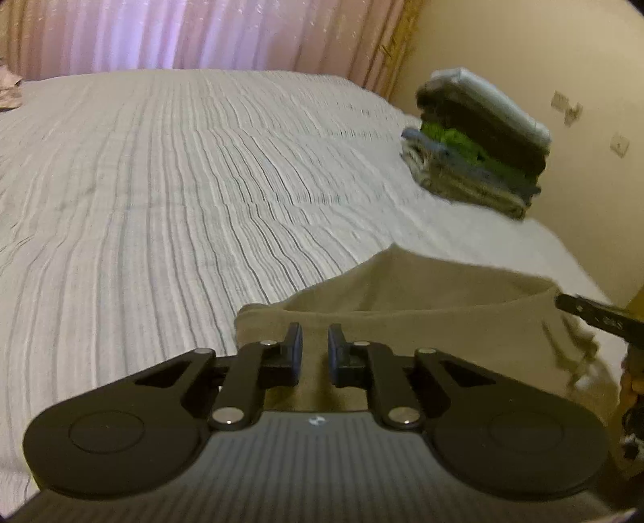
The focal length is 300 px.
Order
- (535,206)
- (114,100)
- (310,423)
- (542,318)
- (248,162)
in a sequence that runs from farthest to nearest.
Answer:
(535,206) > (114,100) > (248,162) > (542,318) > (310,423)

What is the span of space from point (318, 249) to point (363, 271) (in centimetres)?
6.6

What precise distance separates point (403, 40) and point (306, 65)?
0.702m

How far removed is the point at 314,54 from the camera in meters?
1.483

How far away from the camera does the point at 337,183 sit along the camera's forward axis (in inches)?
17.04

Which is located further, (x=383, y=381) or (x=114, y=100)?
(x=114, y=100)

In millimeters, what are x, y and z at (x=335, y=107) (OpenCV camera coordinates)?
(52, -421, 744)

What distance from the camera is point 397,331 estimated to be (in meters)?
0.210

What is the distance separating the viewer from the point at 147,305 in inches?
7.55

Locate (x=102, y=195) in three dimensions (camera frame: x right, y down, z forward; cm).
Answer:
(-24.1, -7.6, 27.3)

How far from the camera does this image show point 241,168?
0.391 m

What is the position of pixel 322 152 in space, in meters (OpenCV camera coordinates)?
(0.011, -0.192, 0.504)

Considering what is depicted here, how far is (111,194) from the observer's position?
0.278 meters

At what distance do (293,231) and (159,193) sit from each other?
15.9 cm

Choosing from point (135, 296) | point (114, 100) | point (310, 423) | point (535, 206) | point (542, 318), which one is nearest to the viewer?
point (310, 423)

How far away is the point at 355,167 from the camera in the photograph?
0.494 meters

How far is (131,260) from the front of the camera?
0.219m

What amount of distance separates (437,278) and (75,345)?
0.304 meters

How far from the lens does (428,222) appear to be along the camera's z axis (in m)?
0.426

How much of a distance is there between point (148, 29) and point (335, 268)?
60.77 inches

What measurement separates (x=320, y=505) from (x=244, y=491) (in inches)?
0.52

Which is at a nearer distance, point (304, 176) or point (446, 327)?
point (446, 327)
